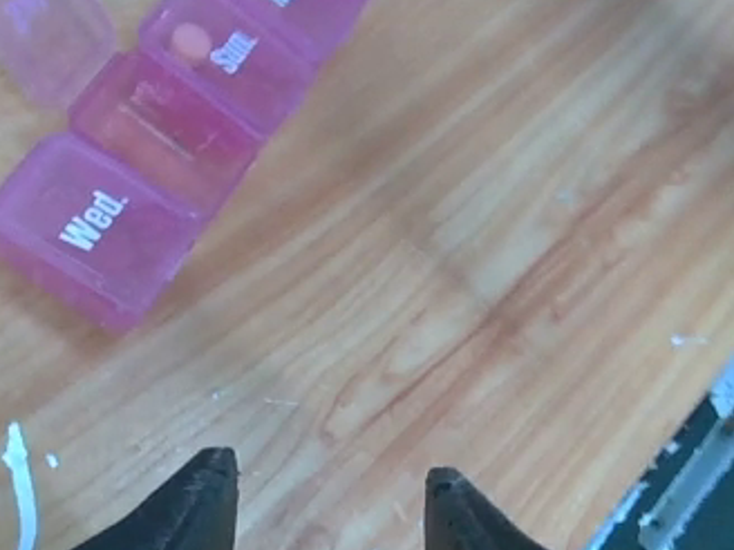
1. side-to-side offset of the pink pill box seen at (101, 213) from fingertips
Reply in plain English.
Looks like 4.9cm to the left.
2. How far ahead of the fingertips is the pink pill box, measured along the gripper's pointing direction? Reply in plain English.
6.1cm.
